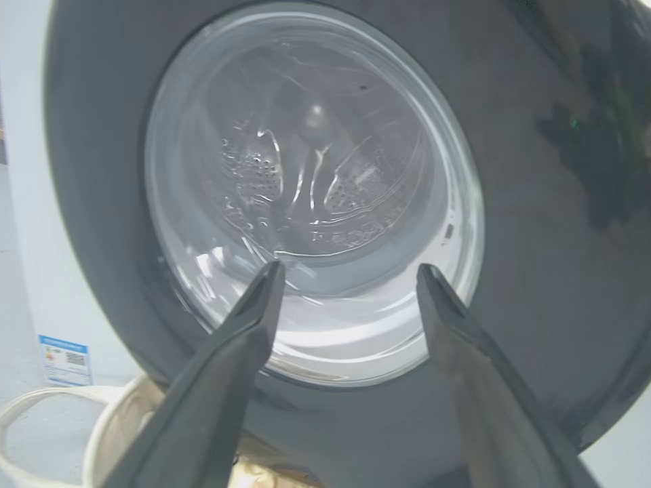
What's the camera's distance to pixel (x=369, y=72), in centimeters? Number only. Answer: 28.9
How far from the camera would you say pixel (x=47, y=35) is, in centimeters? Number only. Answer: 28.6
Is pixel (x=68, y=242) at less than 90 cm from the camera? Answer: Yes
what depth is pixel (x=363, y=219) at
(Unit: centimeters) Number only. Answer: 38.2
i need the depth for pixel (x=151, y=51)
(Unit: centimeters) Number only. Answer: 28.2
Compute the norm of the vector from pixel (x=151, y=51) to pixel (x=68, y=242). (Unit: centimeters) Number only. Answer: 24.9
